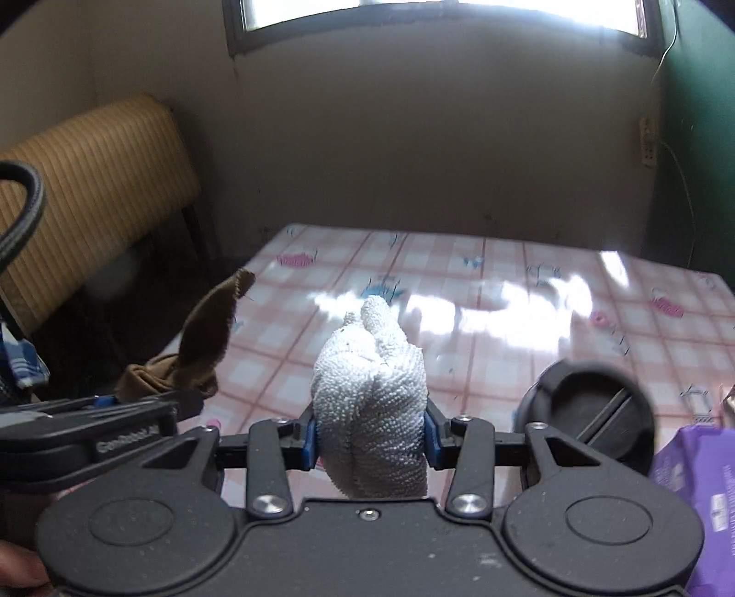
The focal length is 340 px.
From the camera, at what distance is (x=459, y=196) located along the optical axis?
3.254 ft

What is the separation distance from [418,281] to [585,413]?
321 millimetres

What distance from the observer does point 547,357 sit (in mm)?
318

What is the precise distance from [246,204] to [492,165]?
2.805ft

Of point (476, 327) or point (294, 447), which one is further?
point (476, 327)

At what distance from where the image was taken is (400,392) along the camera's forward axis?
0.351 feet

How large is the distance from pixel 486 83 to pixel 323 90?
48.1 centimetres

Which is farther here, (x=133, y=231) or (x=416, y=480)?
(x=133, y=231)

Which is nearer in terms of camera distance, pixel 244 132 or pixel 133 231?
pixel 133 231

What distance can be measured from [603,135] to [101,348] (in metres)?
1.703

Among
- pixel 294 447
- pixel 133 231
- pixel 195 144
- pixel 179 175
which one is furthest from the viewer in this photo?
pixel 195 144

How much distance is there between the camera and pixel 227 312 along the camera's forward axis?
17.1cm

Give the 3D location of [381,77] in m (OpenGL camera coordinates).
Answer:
(0.036, 0.708, -0.799)

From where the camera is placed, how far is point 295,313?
0.415 m

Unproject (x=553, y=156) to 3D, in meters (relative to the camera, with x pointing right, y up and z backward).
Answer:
(0.554, 0.503, -0.829)

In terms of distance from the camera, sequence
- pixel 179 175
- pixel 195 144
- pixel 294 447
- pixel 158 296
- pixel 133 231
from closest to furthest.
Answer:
pixel 294 447 < pixel 133 231 < pixel 179 175 < pixel 195 144 < pixel 158 296

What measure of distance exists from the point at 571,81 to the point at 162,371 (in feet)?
3.692

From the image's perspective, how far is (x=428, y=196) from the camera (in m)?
1.012

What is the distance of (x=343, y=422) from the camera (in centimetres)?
10.3

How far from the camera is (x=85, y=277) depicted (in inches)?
25.12

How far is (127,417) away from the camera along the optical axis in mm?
98

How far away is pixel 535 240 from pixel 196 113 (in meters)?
1.257

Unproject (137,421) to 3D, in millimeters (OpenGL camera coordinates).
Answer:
(-87, -37, -103)
